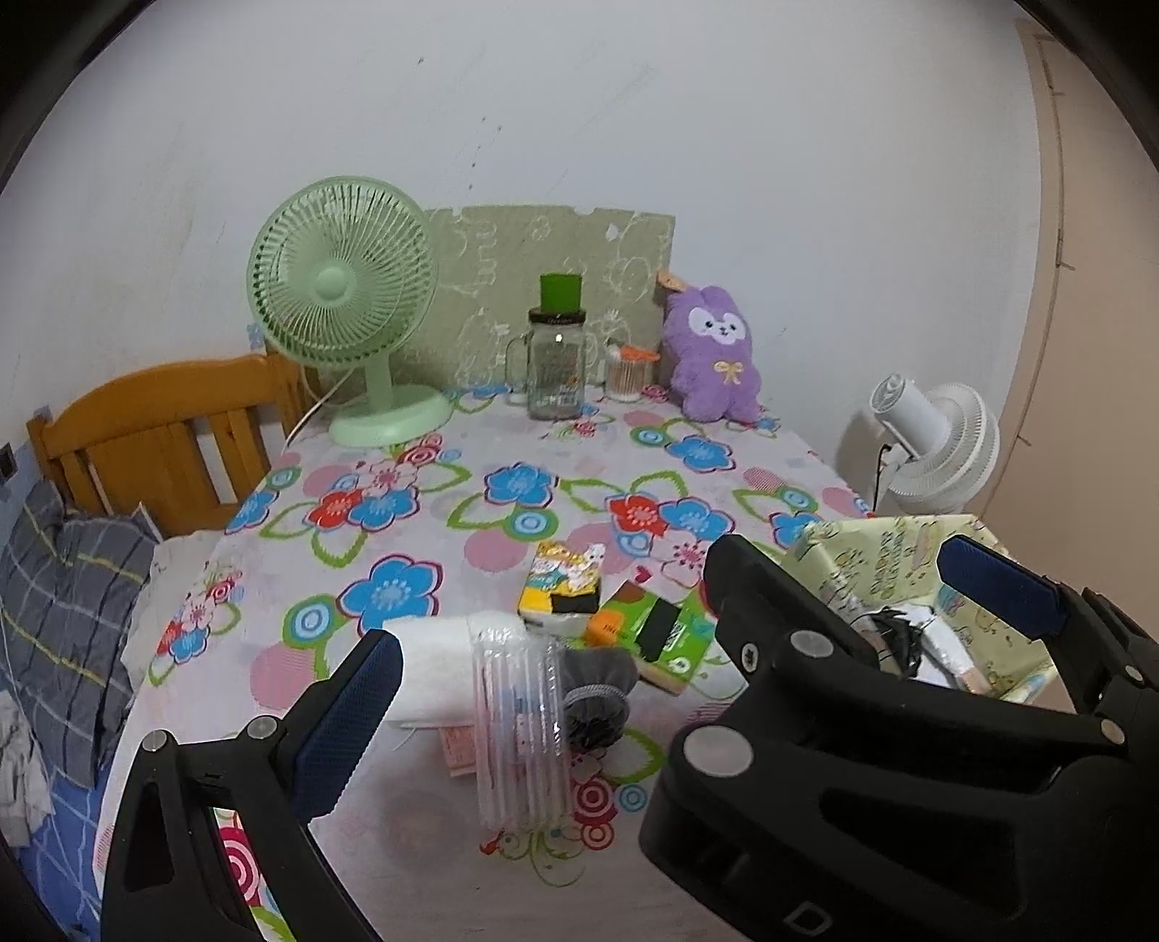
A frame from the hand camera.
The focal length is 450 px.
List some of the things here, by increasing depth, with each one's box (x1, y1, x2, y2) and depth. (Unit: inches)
1. clear plastic air-column packaging: [473, 628, 572, 833]; 7.3 in
2. gray cloth pouch: [561, 647, 639, 752]; 8.8 in
3. green box: [584, 582, 715, 695]; 10.6 in
4. yellow box: [517, 541, 606, 637]; 11.6 in
5. green electric fan: [247, 177, 451, 447]; 13.5 in
6. glass jar: [506, 309, 586, 421]; 20.4 in
7. purple plush toy: [662, 286, 761, 424]; 22.4 in
8. cotton swab container: [605, 341, 659, 402]; 23.8 in
9. white electric fan: [870, 373, 1000, 514]; 24.0 in

